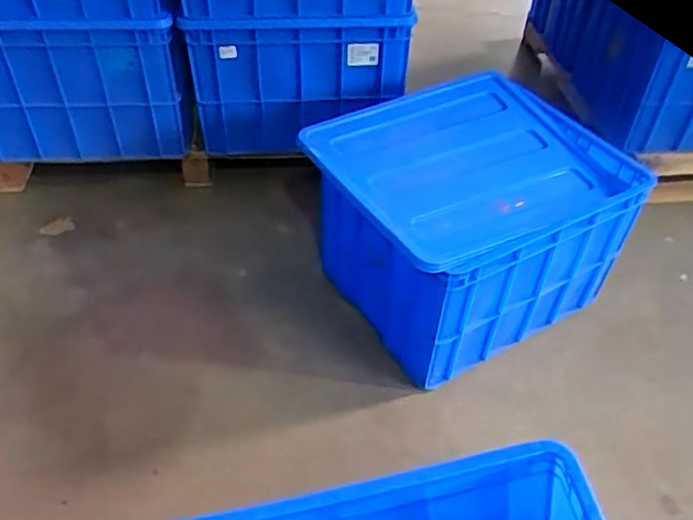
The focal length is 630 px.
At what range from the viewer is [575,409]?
1.383m

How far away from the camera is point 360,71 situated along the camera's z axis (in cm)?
159.8

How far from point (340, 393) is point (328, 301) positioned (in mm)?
277

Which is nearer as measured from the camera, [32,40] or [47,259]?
[32,40]

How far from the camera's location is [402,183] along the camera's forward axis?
51.46 inches

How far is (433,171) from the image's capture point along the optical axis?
1351 mm

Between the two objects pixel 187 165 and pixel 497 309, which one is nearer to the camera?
pixel 497 309

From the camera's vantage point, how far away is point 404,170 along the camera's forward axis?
1328mm

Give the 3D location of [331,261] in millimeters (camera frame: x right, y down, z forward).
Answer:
(-37, 3, 1565)

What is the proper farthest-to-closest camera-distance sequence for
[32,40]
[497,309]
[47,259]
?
1. [47,259]
2. [32,40]
3. [497,309]

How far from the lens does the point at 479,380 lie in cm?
140.4

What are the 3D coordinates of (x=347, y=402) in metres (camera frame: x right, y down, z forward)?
(0.002, 0.308, 1.372)

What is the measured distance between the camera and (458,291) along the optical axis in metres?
1.185

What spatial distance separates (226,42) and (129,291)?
660mm

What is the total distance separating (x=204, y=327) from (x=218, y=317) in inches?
1.65

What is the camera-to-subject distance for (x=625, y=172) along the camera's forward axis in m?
1.393

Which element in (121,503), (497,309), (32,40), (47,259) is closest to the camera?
(121,503)

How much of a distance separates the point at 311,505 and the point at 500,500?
256 mm

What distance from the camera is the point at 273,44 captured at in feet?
5.061

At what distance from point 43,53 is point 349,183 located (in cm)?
84.0

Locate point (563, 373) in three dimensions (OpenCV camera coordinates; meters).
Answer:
(0.520, 0.271, 1.512)

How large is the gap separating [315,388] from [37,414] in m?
0.587

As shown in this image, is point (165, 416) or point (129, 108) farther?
point (129, 108)
